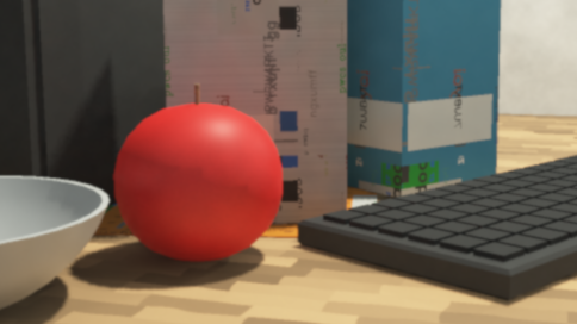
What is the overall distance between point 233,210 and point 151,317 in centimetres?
6.9

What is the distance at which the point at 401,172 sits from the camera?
575 millimetres

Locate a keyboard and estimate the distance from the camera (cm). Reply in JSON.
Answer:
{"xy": [533, 219], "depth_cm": 45.4}

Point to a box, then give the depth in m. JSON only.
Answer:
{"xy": [422, 64], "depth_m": 0.574}

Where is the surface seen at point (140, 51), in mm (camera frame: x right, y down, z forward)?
(-98, -72, 588)

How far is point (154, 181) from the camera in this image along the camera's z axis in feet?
1.35

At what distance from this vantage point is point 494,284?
385 mm

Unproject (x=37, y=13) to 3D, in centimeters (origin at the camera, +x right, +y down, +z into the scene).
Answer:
(-13.9, -8.2, 49.6)

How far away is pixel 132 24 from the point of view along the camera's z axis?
0.58m

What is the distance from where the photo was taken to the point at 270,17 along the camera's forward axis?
1.622ft

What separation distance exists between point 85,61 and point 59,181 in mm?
115

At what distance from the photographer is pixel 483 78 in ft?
2.01

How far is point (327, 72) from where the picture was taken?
50.3cm

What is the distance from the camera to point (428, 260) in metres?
0.41
